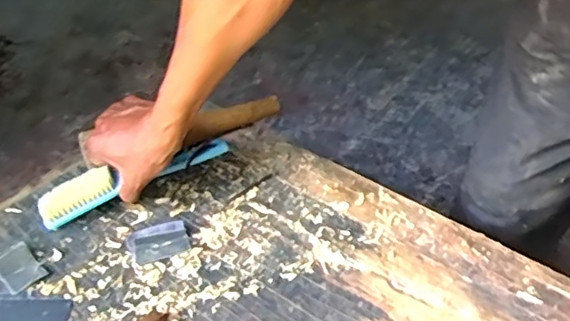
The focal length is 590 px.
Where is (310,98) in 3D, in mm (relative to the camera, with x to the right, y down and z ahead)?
(80, -194, 1845)

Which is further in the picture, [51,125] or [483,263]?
[51,125]

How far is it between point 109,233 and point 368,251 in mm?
305

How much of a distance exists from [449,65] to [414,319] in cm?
156.6

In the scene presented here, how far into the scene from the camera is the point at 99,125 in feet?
2.157

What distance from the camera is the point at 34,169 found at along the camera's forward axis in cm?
158.1

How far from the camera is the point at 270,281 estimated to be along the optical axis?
637 mm

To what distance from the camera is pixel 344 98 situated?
180.0cm

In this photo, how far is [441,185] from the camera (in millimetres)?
1472

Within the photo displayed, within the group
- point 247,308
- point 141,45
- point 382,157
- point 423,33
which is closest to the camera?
point 247,308

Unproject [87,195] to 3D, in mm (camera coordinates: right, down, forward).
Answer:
(-231, 41, 687)

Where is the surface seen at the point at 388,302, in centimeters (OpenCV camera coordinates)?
(10.8, 14.7, 61.2)

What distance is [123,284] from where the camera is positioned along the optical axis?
2.094ft

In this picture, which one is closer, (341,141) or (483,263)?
(483,263)

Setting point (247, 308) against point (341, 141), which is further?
point (341, 141)

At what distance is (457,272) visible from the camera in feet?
2.101

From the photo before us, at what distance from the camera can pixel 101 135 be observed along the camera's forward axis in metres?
0.649

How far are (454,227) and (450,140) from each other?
0.979 m

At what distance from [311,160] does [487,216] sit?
0.770 feet

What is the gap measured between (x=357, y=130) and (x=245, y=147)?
35.16 inches

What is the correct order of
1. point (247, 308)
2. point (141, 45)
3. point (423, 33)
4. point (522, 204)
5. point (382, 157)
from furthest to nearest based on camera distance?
point (423, 33) → point (141, 45) → point (382, 157) → point (522, 204) → point (247, 308)

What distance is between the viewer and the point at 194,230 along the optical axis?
2.285ft

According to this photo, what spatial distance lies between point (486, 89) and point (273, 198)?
1290 mm
